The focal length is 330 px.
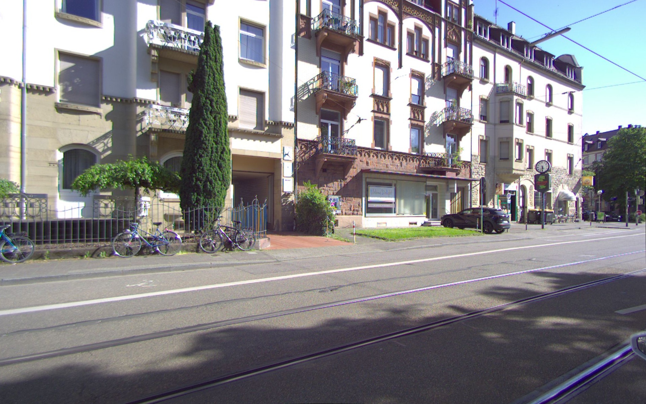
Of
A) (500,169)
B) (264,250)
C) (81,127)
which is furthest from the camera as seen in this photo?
(500,169)

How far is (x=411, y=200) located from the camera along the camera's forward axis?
2406cm

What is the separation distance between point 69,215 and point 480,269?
14.8 m

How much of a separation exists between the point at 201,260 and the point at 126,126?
30.4ft

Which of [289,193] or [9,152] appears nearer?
[9,152]

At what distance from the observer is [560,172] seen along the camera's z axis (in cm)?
3663

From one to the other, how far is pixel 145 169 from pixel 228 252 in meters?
3.66

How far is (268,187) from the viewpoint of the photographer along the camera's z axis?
19.8m

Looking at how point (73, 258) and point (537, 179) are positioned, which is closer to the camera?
point (73, 258)

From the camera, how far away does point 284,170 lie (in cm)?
1833

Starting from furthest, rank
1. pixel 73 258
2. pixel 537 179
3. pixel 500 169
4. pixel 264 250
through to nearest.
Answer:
pixel 500 169, pixel 537 179, pixel 264 250, pixel 73 258

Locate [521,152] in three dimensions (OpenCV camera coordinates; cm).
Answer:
(1777, -457, 3006)

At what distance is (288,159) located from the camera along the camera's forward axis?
60.5 ft

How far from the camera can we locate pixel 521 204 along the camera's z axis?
32.6 metres

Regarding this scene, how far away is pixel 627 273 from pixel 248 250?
10030 millimetres

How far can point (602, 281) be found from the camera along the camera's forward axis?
681 cm

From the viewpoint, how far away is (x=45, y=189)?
1313 cm

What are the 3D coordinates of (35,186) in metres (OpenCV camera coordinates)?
(-11.33, -0.67, 12.96)

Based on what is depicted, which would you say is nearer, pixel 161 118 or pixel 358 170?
pixel 161 118

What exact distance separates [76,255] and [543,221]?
35.4 meters

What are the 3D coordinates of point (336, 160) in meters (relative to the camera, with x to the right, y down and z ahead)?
(0.70, -2.59, 20.51)

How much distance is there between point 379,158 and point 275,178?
25.2 feet

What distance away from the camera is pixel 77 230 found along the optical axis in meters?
11.0
